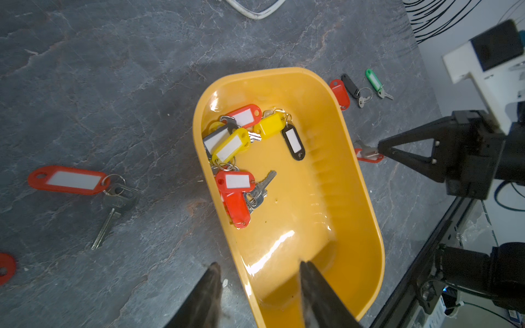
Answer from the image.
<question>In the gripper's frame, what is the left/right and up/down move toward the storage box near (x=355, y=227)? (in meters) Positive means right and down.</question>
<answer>(0.119, 0.082)</answer>
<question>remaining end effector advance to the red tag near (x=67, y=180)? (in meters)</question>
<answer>0.062</answer>
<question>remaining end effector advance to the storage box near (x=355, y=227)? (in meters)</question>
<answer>0.111</answer>
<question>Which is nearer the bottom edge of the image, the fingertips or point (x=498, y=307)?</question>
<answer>point (x=498, y=307)</answer>
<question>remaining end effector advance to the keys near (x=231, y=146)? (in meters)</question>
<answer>0.120</answer>
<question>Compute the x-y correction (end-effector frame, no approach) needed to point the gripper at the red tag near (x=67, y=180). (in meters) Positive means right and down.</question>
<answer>(-0.153, -0.013)</answer>
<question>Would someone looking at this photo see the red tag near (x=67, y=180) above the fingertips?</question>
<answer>yes</answer>
